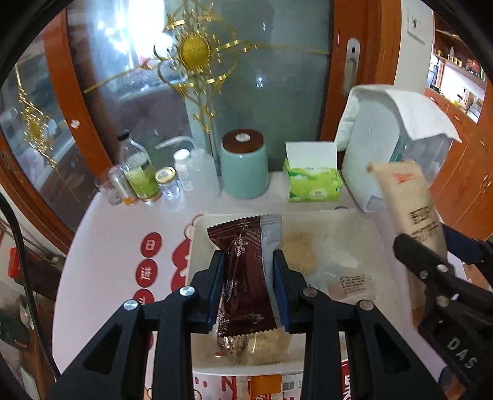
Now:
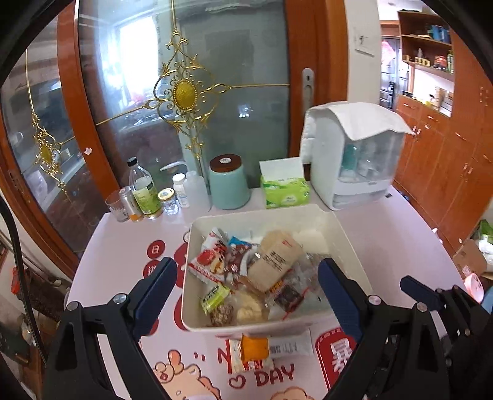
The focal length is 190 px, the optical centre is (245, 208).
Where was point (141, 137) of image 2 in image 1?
[139, 106]
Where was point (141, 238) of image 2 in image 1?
[135, 228]
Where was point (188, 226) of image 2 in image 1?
[191, 217]
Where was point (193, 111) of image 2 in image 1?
[204, 73]
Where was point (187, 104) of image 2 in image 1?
[197, 64]
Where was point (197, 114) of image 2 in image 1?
[209, 77]
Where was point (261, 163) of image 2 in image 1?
[287, 145]
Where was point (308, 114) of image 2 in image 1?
[352, 94]
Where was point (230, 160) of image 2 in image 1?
[248, 138]
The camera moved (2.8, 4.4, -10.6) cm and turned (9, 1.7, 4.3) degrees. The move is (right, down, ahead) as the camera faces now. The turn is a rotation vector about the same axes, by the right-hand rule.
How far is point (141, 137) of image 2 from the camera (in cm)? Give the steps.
Same point in image 1: (139, 106)
Lens distortion: too large to triangulate
Depth by eye ≈ 47.7 cm
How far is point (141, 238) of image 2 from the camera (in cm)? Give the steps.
Same point in image 1: (135, 228)
Lens distortion: too large to triangulate
Depth by eye ≈ 48.7 cm
